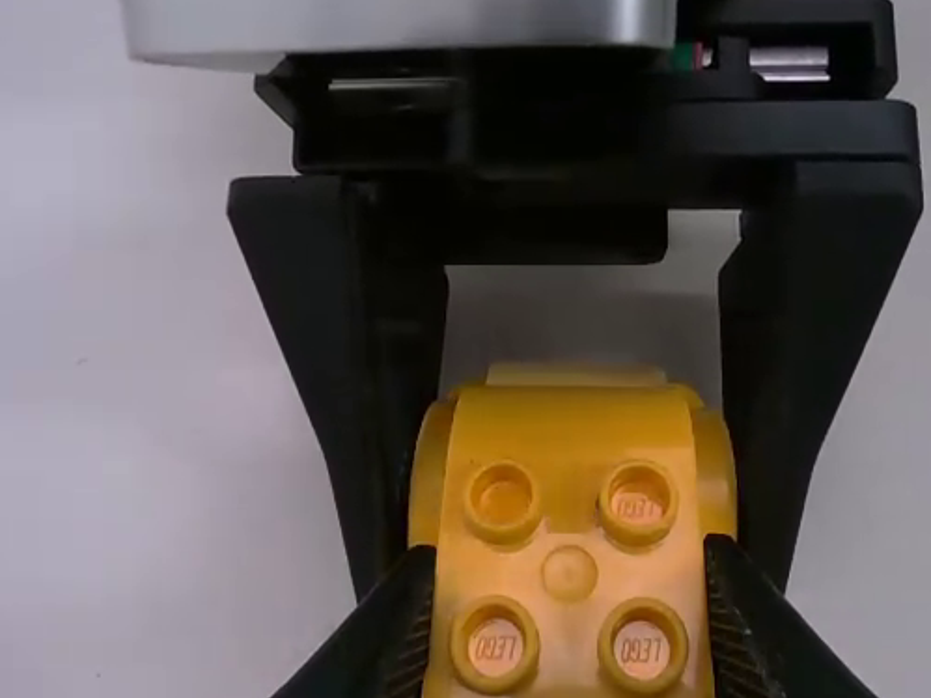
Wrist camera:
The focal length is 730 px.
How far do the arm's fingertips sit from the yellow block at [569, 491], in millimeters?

14 millimeters

